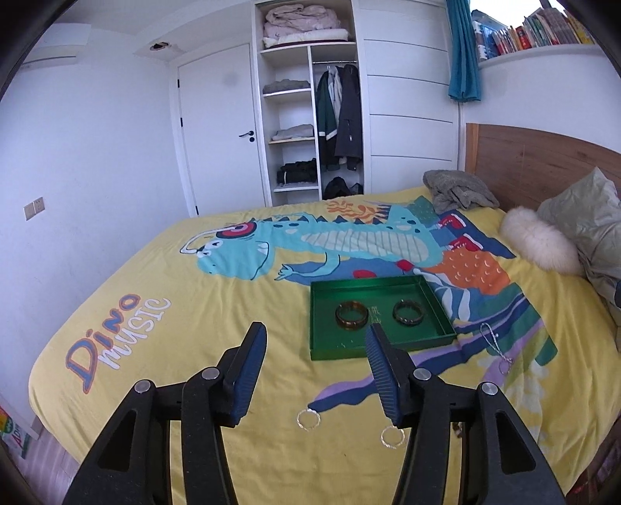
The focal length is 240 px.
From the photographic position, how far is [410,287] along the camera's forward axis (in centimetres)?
60.5

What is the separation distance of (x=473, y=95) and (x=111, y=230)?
105.32 inches

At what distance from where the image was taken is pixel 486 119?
981mm

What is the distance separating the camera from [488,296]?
0.49 metres

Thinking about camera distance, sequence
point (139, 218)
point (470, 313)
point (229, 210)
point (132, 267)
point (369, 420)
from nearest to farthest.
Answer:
point (369, 420), point (470, 313), point (132, 267), point (139, 218), point (229, 210)

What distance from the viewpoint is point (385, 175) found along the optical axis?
5.186 ft

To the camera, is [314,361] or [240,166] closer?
[314,361]

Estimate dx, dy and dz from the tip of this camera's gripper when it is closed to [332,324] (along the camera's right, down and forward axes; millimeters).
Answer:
(37, 96, 389)

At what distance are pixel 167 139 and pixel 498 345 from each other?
9.413 ft

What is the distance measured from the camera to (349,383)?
1.273ft

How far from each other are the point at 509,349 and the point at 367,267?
0.45 meters

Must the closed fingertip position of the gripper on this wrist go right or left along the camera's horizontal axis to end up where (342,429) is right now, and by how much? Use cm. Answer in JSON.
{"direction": "right", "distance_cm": 4.2}

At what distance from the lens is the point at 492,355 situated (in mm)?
371

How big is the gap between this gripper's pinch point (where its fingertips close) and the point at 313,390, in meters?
0.32

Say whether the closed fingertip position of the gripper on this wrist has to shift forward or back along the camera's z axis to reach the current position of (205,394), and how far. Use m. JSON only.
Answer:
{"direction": "back", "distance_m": 0.068}

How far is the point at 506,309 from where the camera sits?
439 millimetres

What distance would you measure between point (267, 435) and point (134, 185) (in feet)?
7.13

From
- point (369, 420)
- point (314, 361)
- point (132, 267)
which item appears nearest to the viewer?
point (369, 420)

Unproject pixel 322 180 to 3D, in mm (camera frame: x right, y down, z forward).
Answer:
(48, -641, 1750)

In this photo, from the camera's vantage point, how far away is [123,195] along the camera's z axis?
143.9 centimetres

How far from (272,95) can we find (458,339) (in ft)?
5.92

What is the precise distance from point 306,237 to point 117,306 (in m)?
0.75

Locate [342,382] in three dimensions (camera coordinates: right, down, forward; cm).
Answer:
(4.8, 21.1, 39.4)

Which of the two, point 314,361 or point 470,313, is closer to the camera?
point 314,361

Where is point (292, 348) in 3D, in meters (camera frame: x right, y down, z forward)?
(-0.047, 0.171, 0.467)

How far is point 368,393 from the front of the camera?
365 millimetres

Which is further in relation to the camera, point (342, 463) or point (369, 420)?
point (369, 420)
